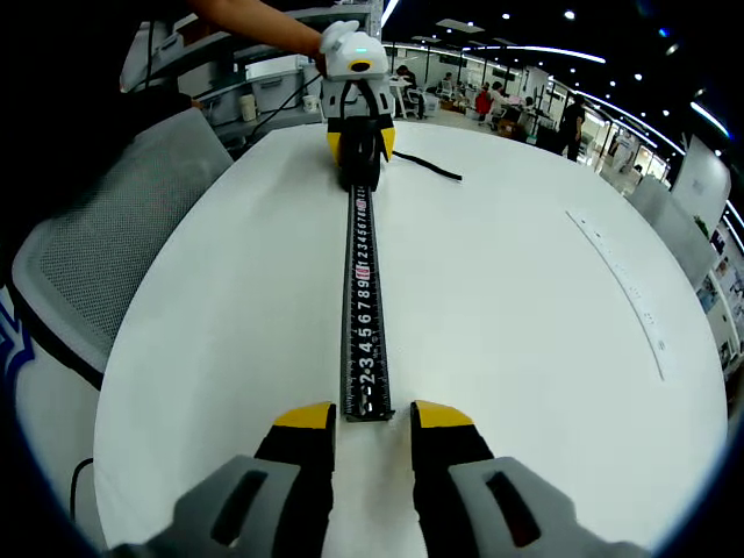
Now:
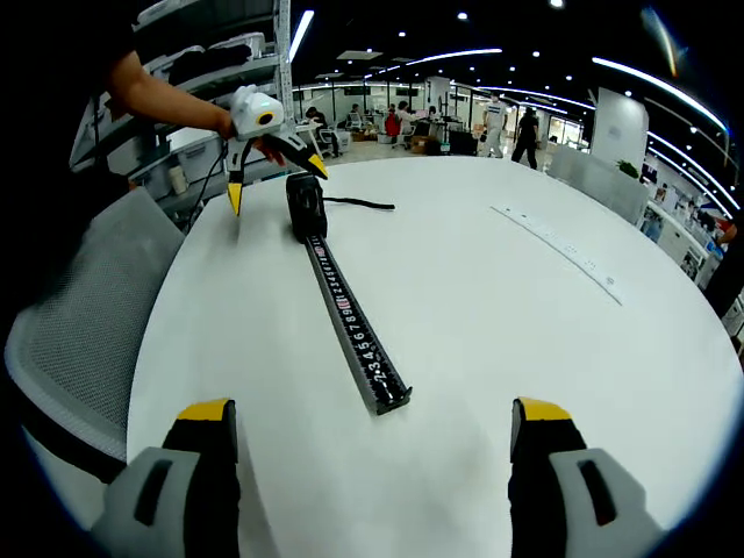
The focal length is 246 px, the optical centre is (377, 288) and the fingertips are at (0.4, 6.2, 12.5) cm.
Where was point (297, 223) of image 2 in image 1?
[345, 168]
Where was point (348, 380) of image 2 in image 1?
[333, 367]
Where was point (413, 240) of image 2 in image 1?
[472, 220]
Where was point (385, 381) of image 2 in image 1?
[371, 387]
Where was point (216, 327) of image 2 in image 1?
[226, 264]
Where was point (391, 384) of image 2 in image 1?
[376, 394]
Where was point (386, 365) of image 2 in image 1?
[380, 367]
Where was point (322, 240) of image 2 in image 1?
[369, 192]
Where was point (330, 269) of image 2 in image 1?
[365, 227]
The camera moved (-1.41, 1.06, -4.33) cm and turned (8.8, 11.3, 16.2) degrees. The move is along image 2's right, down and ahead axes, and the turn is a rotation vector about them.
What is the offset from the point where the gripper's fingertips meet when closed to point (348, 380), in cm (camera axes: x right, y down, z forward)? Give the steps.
In image 1: (333, 367)
Lens distortion: small
Corrected for the turn = (333, 367) rotated by (-8.8, -11.3, -16.2) degrees = (309, 434)
Disparity in y = 434 - 380 = 54 px
Pixels from centre = 434 - 288 = 146 px
Depth = (focal length * move down - pixels from centre * move ahead) / disparity = (246 * 1.06 - 146 * (-4.33)) / 54 = (260.76 - (-632.18)) / 54 = 892.94 / 54 = 16.5 cm
Right of the camera: about -2.1 cm
Down from the camera: about 6.6 cm
From the fingertips = (right, down, depth) - fingertips = (-2.1, 6.6, 16.5) - (0.4, 6.2, 12.5) = (-2.5, 0.4, 4.0) cm
Between the fingers? no
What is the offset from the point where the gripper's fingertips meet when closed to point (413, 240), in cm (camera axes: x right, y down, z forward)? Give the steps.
In image 1: (472, 220)
Lens distortion: too large to triangulate
Depth by eye: about 32.2 cm
Right of the camera = (x - centre x) * depth / focal length = (413 - 377) * 32.2 / 246 = 4.7 cm
Down from the camera = (y - centre y) * depth / focal length = (240 - 288) * 32.2 / 246 = -6.3 cm
From the fingertips = (right, down, depth) - fingertips = (4.7, -6.3, 32.2) - (0.4, 6.2, 12.5) = (4.3, -12.5, 19.7) cm
Between the fingers? no
